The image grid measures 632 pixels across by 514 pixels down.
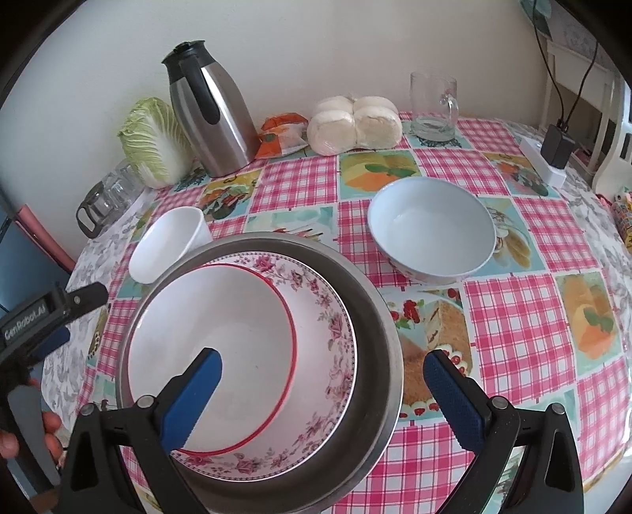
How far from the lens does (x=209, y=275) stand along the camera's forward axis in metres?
0.148

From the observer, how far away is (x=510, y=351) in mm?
157

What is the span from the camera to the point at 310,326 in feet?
0.605

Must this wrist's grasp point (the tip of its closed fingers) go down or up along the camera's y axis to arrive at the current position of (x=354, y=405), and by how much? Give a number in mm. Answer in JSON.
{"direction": "down", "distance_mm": 40}

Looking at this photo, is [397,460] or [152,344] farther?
[152,344]

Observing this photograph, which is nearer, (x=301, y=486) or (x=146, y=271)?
(x=301, y=486)

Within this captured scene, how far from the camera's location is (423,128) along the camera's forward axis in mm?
331

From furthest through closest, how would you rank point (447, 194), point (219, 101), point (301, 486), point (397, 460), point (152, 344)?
point (219, 101), point (447, 194), point (152, 344), point (397, 460), point (301, 486)

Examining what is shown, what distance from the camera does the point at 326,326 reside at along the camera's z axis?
0.175 metres

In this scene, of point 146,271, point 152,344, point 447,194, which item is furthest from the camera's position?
point 146,271

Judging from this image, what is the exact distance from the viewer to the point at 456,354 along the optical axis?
172mm

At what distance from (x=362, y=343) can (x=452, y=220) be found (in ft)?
0.484

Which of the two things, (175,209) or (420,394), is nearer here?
(420,394)

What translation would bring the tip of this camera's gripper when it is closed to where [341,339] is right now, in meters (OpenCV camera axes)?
(0.013, 0.004, 0.030)

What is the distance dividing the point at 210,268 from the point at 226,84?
1.169 ft

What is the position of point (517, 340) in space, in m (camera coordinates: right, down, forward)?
(0.177, 0.055, 0.159)

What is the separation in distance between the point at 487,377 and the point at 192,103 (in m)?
0.519

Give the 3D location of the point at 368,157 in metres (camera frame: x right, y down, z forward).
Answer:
(0.072, -0.181, 0.325)

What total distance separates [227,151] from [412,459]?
48.6 cm

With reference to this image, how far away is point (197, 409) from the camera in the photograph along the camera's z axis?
76mm

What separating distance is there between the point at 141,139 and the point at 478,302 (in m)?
0.577

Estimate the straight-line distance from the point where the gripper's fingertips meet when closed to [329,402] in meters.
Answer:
0.044

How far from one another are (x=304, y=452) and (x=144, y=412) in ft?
0.311

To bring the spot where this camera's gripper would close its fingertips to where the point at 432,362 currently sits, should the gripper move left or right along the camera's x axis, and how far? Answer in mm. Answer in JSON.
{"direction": "right", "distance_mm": 49}

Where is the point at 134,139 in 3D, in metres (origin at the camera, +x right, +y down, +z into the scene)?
(-0.355, -0.265, 0.302)

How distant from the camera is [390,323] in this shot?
0.498 feet

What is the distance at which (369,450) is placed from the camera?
10.9 centimetres
